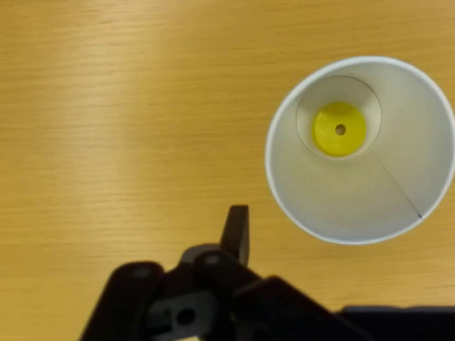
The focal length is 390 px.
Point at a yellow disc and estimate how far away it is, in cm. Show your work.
Position in the image: (340, 144)
Opposite edges: (338, 101), (338, 157)
Apparent size = 157 - 101 = 56 px
Physical size ≈ 3.9 cm
Distance = focal length * physical size / apparent size = 390 * 3.9 / 56 = 27.2 cm
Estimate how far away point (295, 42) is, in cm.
27.1
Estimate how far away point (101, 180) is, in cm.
30.7
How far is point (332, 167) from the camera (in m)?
0.28
